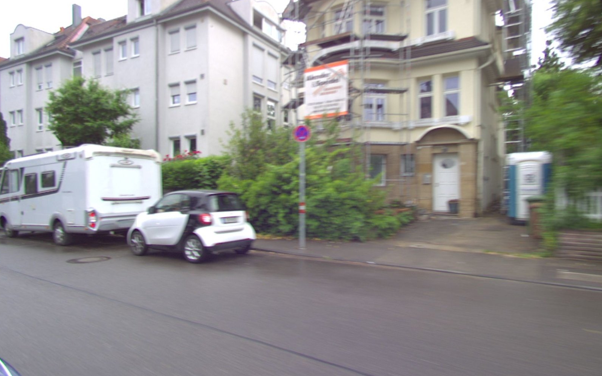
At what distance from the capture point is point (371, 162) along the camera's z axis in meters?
15.7

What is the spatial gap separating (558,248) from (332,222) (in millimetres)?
5171

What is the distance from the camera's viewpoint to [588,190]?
6976mm

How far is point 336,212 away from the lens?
10.1 meters

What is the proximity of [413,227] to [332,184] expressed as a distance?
11.9ft

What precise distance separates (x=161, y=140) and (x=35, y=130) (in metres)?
13.1

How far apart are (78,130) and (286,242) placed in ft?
41.5

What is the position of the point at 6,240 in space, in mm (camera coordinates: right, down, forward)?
(-9316, 1614, 12111)

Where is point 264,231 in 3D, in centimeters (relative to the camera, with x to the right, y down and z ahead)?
(-112, 131, 1161)

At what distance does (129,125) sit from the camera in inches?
734

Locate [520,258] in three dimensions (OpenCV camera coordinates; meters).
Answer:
(4.50, 1.40, 7.61)

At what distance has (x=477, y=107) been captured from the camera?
14.0 m

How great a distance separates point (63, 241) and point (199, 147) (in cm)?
1005

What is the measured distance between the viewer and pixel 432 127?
1427cm

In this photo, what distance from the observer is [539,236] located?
32.0ft

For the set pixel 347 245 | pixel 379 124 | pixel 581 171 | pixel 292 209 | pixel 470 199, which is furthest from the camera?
pixel 379 124

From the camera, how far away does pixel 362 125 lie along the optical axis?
14971 mm

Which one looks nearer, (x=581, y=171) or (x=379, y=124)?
(x=581, y=171)

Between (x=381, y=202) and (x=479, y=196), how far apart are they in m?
5.58

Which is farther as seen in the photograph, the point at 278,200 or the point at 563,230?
the point at 278,200

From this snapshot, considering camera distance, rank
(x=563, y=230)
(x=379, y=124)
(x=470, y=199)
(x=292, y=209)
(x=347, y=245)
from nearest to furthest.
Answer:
(x=563, y=230)
(x=347, y=245)
(x=292, y=209)
(x=470, y=199)
(x=379, y=124)

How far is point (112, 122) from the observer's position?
20125 millimetres

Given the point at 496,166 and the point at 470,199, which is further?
the point at 496,166
